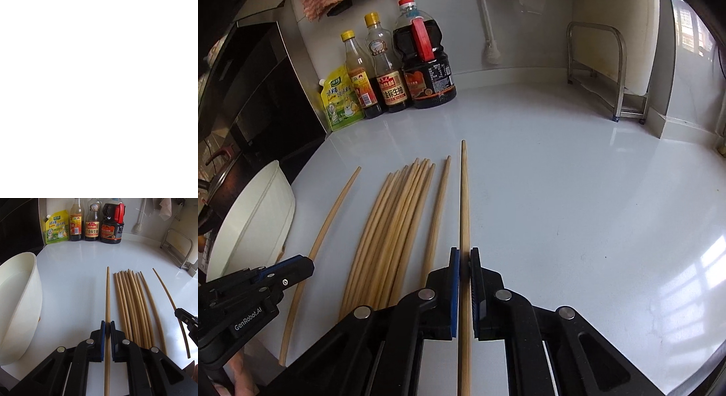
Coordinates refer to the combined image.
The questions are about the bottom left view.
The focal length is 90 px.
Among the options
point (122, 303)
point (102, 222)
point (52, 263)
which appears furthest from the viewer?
point (102, 222)

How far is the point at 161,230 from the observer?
35.0cm

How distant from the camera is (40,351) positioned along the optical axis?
122mm

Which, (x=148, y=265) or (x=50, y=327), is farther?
(x=148, y=265)

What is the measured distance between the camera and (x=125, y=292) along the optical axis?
0.202 m

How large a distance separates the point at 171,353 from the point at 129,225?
555mm

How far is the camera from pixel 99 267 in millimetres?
256

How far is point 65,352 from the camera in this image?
6.4cm

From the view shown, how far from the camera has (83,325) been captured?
15.8 centimetres

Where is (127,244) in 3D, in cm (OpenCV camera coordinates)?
(12.9, -25.6, 38.3)

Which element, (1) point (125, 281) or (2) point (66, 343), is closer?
(2) point (66, 343)

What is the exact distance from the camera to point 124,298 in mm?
187

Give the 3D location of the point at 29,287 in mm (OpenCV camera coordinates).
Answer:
(-99, -15, 105)

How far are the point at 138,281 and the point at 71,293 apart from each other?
166 millimetres

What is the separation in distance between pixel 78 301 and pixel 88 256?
0.178 m

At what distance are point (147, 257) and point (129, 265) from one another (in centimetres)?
13.8

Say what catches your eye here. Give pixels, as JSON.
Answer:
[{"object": "white container", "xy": [14, 304]}]

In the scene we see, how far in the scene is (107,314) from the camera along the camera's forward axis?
135mm
